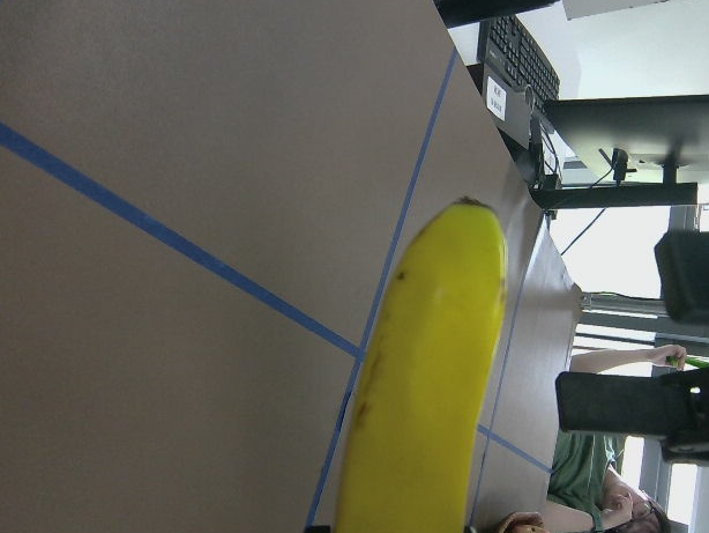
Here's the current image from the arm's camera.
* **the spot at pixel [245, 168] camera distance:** 39.7 centimeters
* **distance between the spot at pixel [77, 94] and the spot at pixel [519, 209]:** 71.0 centimeters
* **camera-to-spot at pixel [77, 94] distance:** 29.5 centimeters
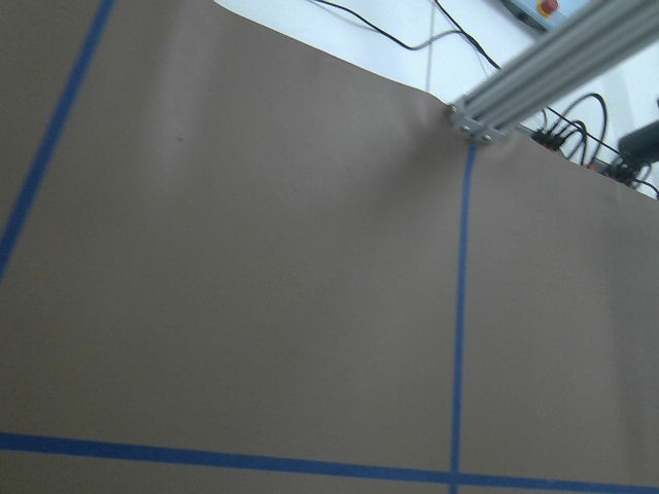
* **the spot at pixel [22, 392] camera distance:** 31.2 centimeters
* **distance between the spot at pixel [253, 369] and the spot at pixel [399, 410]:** 14.0 centimeters
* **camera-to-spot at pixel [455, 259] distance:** 50.2 centimeters
